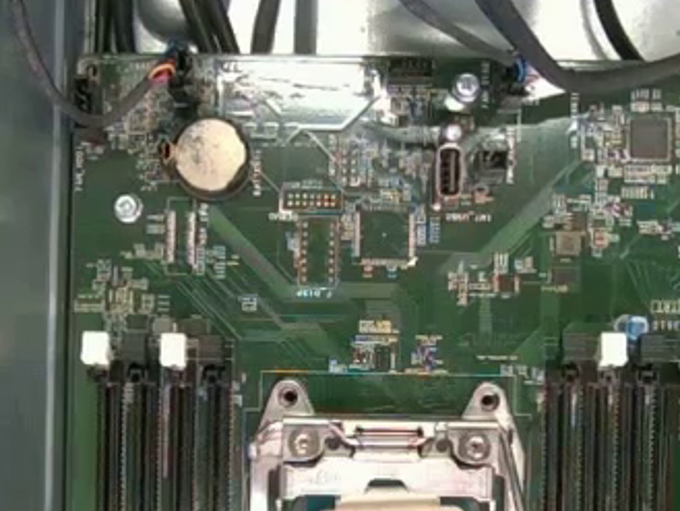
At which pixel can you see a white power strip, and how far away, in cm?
No white power strip in view.

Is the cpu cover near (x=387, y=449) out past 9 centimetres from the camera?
Yes.

